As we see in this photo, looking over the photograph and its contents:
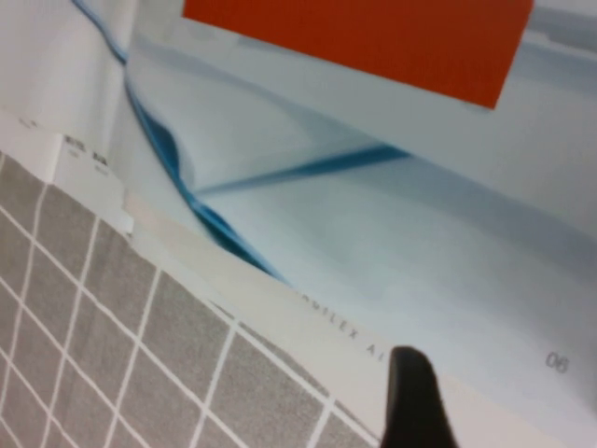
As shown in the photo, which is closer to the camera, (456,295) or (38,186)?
(456,295)

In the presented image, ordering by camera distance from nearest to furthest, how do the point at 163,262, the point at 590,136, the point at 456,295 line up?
the point at 590,136 < the point at 456,295 < the point at 163,262

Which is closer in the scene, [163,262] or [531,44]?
[531,44]

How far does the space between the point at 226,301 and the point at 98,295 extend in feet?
0.283

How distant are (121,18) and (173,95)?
0.049 metres

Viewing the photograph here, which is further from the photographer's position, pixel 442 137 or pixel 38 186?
pixel 38 186

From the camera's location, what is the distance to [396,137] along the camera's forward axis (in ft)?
0.530

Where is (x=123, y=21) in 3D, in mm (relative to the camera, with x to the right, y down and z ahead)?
(-72, -89, 237)

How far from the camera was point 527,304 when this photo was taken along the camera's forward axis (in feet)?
0.481

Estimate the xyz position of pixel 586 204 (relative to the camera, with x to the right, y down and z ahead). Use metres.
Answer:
(0.069, -0.008, 0.136)

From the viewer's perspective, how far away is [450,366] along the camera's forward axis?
160 mm

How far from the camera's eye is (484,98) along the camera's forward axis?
0.146 metres

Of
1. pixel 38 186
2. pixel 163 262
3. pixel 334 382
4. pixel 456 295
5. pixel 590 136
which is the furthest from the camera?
pixel 38 186

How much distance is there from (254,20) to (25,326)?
0.718 feet

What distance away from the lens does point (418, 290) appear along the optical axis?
163mm

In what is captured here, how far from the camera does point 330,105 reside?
0.174m

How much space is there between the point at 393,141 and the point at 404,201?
0.69 inches

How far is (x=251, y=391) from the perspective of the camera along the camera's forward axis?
8.36 inches

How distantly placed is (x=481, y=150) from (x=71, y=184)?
203mm

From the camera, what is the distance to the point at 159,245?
9.34 inches

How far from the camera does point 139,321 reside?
0.251 m

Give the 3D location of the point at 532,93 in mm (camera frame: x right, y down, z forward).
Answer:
(58, -35, 140)

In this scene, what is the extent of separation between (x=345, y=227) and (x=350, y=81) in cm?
4.4
